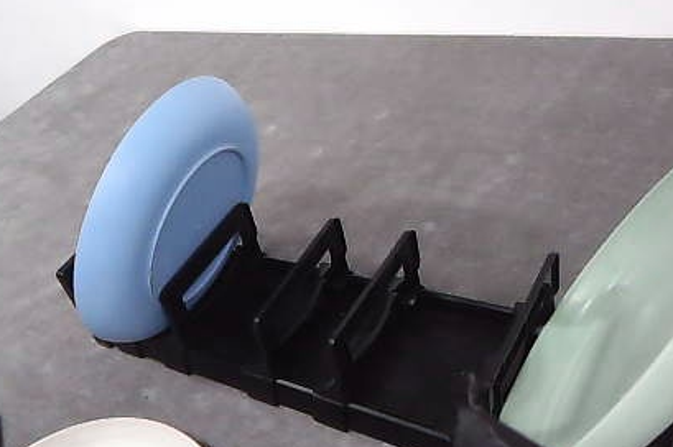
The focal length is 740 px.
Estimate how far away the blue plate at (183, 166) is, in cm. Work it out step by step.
Physical size ≈ 18.2 cm
Edges: (85, 322), (236, 94)
Size in the image = √((236 − 85)² + (322 − 94)²) = 273 px
Distance = focal length × physical size / size in the image = 740 × 18.2 / 273 = 49.3 cm
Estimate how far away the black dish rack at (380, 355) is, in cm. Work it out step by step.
Physical size ≈ 22.5 cm
Edges: (193, 254), (518, 365)
Size in the image = √((518 − 193)² + (365 − 254)²) = 343 px
Distance = focal length × physical size / size in the image = 740 × 22.5 / 343 = 48.5 cm
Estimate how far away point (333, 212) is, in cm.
63.2
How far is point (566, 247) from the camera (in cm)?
51.9
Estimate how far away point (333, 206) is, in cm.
63.8
